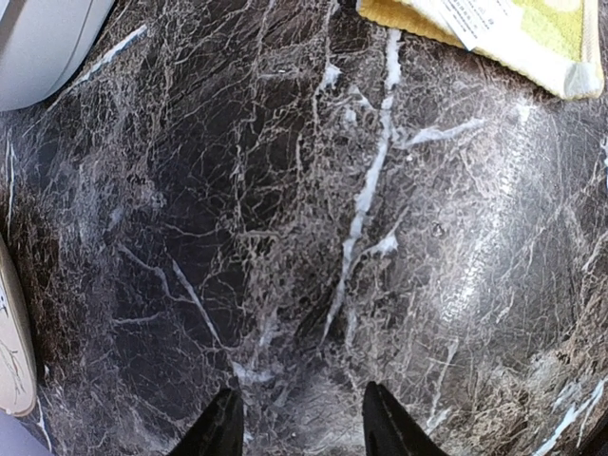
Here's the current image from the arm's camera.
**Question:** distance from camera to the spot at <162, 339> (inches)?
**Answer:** Looks like 5.9 inches.

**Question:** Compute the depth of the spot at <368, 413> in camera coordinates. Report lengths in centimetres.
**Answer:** About 8.6 centimetres from the camera.

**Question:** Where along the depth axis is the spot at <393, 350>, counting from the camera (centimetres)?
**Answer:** Around 12.8 centimetres.

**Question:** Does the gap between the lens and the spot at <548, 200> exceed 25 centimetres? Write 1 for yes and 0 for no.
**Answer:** 0

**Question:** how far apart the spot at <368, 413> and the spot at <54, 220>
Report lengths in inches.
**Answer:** It comes to 7.5 inches.

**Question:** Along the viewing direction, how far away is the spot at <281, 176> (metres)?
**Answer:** I'd say 0.129 metres.

